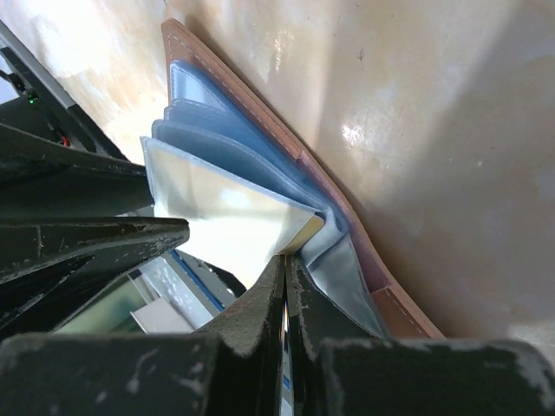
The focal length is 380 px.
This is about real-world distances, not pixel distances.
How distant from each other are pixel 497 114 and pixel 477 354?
0.142 feet

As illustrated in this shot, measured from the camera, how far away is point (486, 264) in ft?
0.256

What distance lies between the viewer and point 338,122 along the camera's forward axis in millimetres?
89

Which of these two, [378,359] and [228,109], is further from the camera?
[228,109]

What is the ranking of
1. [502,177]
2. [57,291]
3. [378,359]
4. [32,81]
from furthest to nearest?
[32,81]
[57,291]
[502,177]
[378,359]

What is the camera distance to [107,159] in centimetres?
12.9

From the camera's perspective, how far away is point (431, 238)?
0.285ft

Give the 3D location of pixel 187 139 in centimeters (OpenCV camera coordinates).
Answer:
(-2.9, -2.2, 12.4)

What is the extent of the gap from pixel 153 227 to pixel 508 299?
10.1cm

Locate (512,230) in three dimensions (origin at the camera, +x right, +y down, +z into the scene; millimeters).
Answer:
(45, 4, 68)

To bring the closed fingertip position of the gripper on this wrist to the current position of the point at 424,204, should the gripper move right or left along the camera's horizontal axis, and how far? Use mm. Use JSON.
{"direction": "right", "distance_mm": 29}

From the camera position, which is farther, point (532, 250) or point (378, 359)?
point (532, 250)

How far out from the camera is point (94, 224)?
105 mm

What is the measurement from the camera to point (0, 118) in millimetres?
389

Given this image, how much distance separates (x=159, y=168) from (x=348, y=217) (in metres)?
0.074

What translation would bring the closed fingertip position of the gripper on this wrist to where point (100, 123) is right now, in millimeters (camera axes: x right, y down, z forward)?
(-147, -90, 160)

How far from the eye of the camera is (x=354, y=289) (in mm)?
113

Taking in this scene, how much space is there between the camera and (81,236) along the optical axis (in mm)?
101

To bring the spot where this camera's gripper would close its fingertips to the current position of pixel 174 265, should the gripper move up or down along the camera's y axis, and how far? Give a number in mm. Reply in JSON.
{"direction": "down", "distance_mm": 38}

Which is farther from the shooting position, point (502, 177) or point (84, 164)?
point (84, 164)

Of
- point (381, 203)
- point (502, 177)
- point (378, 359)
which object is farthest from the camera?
point (381, 203)

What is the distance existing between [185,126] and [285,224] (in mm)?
45

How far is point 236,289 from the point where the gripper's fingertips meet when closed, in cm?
14.2

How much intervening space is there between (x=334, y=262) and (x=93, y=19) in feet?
0.531

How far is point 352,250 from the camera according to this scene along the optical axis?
107mm

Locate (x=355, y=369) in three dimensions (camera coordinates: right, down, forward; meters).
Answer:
(0.007, 0.014, 0.031)

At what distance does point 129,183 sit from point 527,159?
12.3 centimetres
